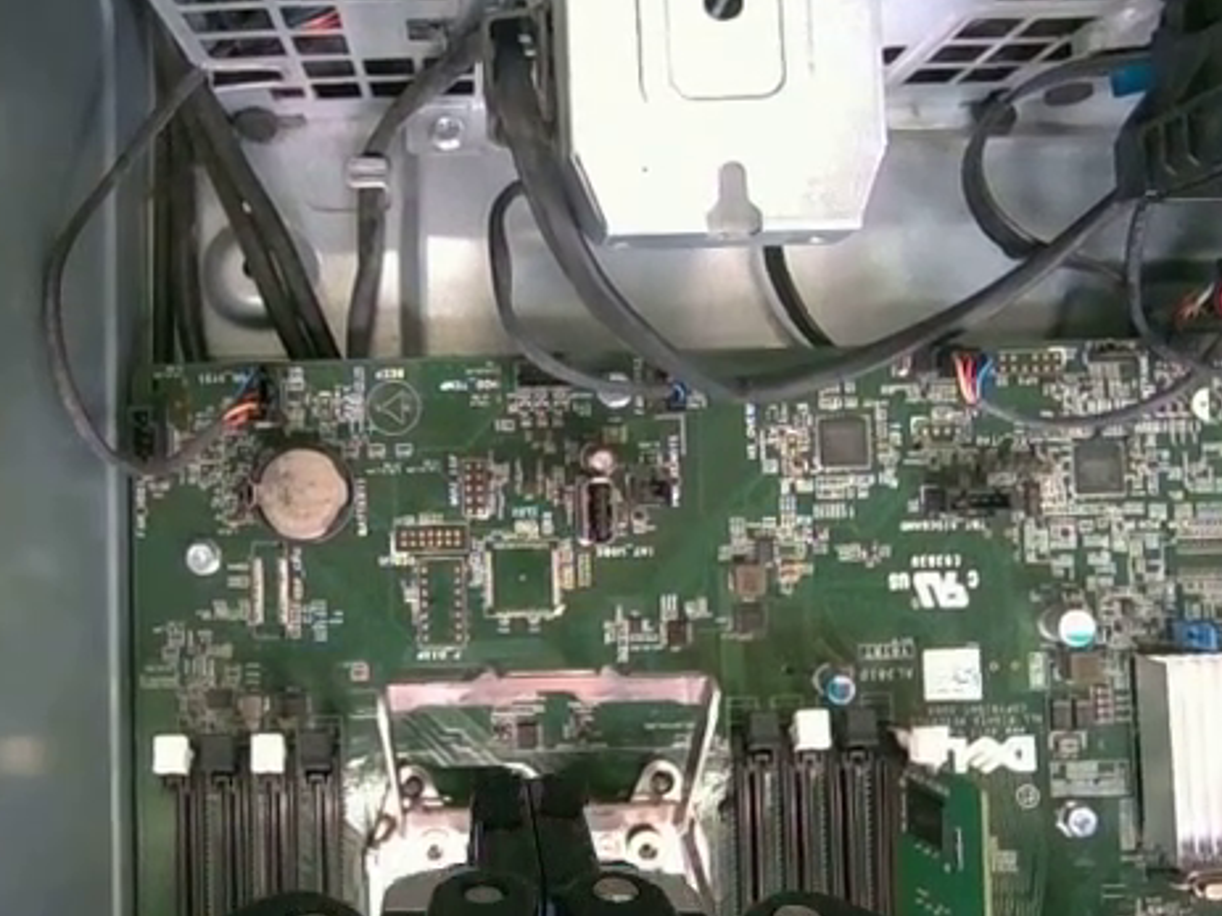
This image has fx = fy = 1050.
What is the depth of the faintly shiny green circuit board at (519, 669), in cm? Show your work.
Real size ~ 22.5 cm
Endpoints: (136, 658), (1130, 688)
Apparent size = sqrt((1130 - 136)**2 + (688 - 658)**2) = 994 px
Distance = focal length * real size / apparent size = 1050 * 22.5 / 994 = 23.8 cm
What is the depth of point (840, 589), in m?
0.24
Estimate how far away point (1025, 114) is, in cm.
25.8
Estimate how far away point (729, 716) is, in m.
0.23
